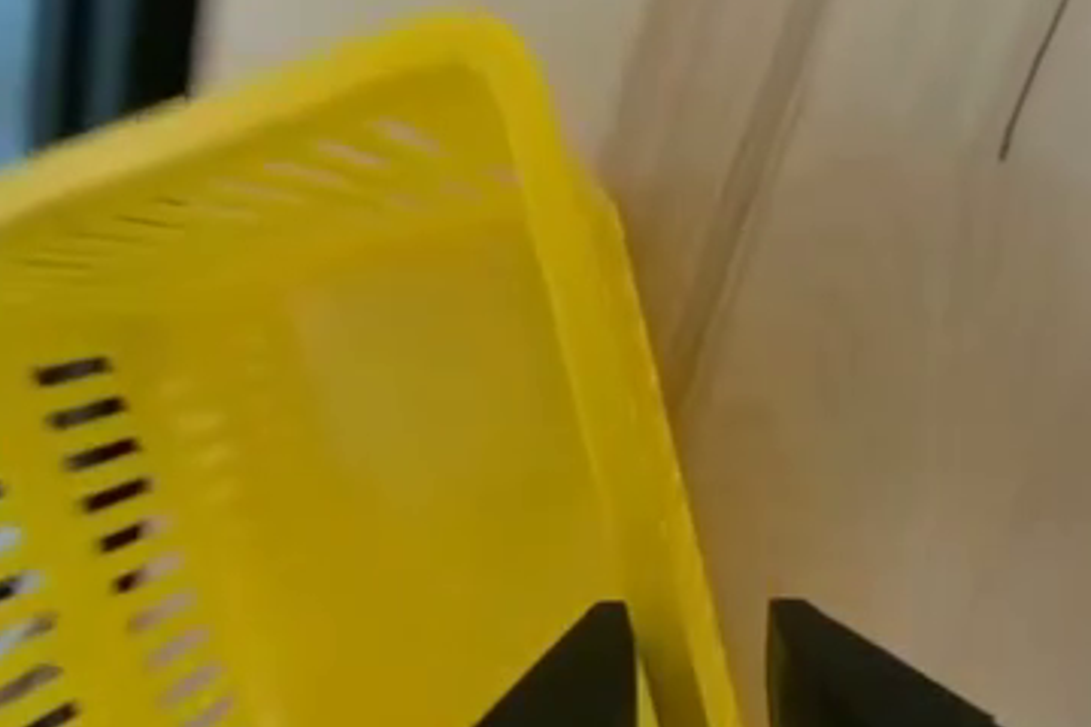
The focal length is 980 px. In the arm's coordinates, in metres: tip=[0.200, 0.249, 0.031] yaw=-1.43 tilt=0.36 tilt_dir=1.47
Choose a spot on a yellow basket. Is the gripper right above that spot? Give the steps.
Yellow basket: at (201, 419)
Where the gripper would land: (713, 645)
Offset right in the image ≈ -0.099 m
Offset up in the image ≈ 0.012 m
Image right, in the arm's axes = (cos(yaw), sin(yaw)) = (cos(-1.43), sin(-1.43)) = (0.140, -0.990)
Image up, in the arm's axes = (-sin(yaw), cos(yaw)) = (0.990, 0.140)
Move = offset right × image right + offset up × image up = -0.099 × (0.140, -0.990) + 0.012 × (0.990, 0.140) = (-0.002, 0.100) m
Goal = tip + move = (0.200, 0.249) + (-0.002, 0.100) = (0.198, 0.349) m
Distance to move = √((-0.002)² + 0.100²) = 0.100 m
Lined up (within 0.02 m)? 0.100 ≥ 0.02, so no
